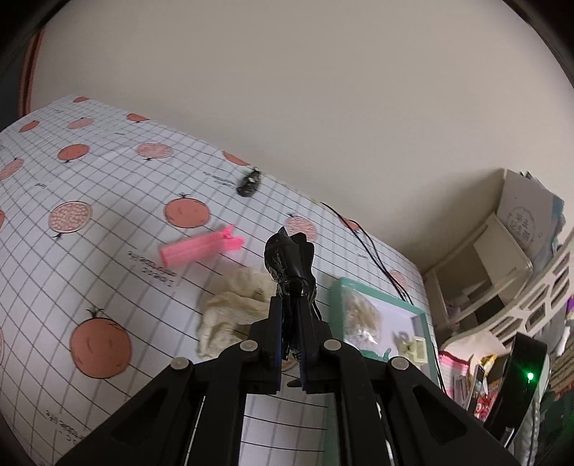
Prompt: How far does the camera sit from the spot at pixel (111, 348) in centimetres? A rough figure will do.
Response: 14 cm.

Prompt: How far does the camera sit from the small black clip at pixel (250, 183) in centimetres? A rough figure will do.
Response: 36 cm.

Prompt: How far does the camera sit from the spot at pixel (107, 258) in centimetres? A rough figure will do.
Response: 19 cm.

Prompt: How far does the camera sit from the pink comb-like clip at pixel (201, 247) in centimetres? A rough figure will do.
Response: 24 cm.

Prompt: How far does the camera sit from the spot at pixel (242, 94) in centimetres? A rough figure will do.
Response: 39 cm.

